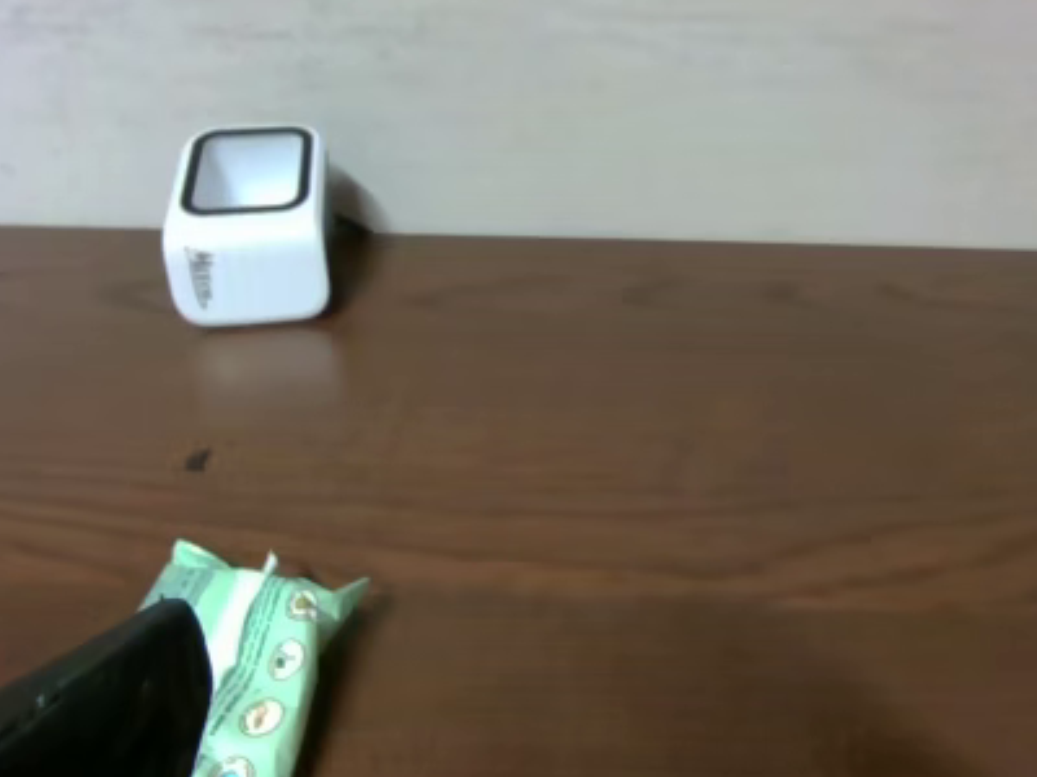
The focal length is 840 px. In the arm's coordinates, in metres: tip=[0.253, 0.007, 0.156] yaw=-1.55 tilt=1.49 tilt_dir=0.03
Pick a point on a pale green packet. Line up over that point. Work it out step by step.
Pale green packet: pixel (268, 615)
Spot straight below the gripper: below the picture
Gap right in the picture ≈ -0.110 m
Gap up in the picture ≈ 0.124 m
Picture right, in the arm's axes = (cos(yaw), sin(yaw)) = (cos(-1.55), sin(-1.55)) = (0.021, -1.000)
Picture up, in the arm's axes = (-sin(yaw), cos(yaw)) = (1.000, 0.021)
Move = gap right · picture right + gap up · picture up = -0.110 · (0.021, -1.000) + 0.124 · (1.000, 0.021) = (0.122, 0.113) m
Goal = tip + move = (0.253, 0.007) + (0.122, 0.113) = (0.375, 0.120) m
Length of the move = √(0.122² + 0.113²) = 0.166 m
Already lined up (within 0.02 m)? 0.166 ≥ 0.02, so no
